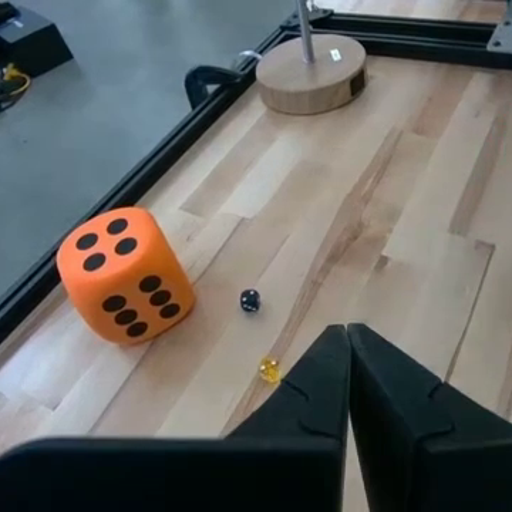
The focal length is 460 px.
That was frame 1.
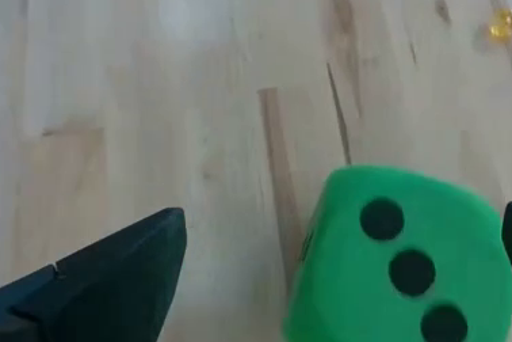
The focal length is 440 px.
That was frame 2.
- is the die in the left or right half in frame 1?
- Left.
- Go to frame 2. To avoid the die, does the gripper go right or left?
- Left.
